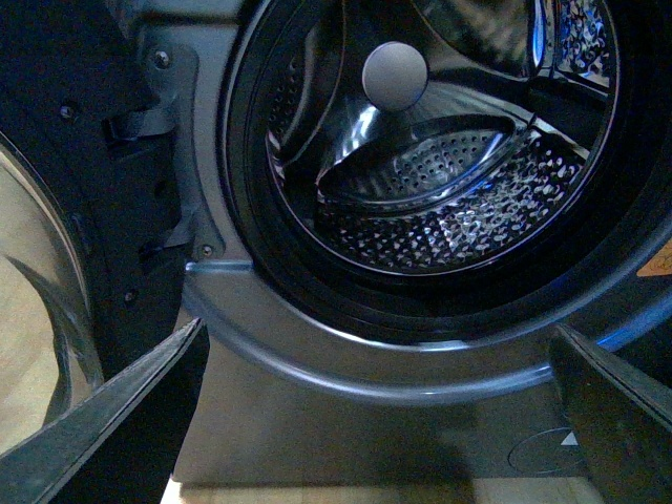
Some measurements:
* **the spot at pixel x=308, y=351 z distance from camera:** 43.7 cm
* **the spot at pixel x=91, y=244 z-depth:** 24.2 cm
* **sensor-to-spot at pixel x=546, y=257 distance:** 44.5 cm
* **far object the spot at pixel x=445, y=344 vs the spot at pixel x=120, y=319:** the spot at pixel x=445, y=344
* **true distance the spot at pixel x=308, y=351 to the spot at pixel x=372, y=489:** 30.3 cm
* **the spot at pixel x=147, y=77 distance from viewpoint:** 27.4 cm
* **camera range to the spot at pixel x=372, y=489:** 60.4 cm
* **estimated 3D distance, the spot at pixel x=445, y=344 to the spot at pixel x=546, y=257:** 14.2 cm
